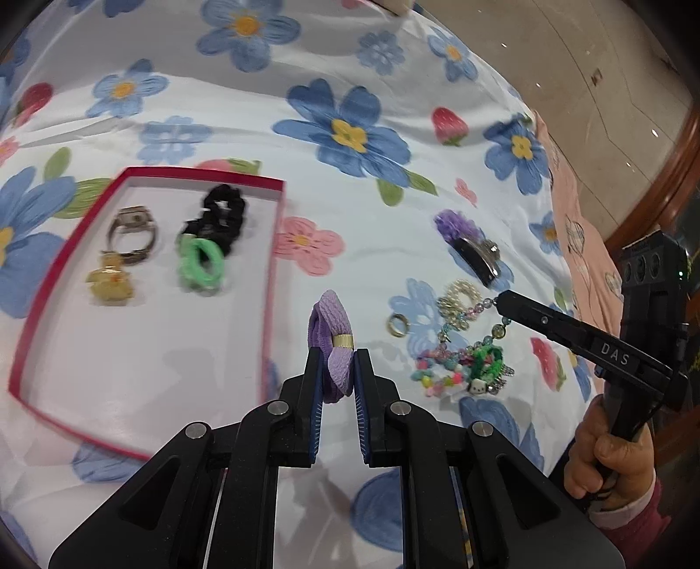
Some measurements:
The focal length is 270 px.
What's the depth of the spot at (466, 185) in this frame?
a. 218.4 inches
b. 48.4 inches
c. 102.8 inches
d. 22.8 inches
d
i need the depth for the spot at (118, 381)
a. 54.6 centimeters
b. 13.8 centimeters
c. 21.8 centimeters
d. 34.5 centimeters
b
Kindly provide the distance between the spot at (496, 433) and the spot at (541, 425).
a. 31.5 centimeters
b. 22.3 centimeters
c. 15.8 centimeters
a
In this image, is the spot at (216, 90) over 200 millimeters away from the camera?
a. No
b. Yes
b
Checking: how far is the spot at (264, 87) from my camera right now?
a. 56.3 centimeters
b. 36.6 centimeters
b
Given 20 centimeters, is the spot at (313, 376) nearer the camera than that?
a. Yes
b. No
a
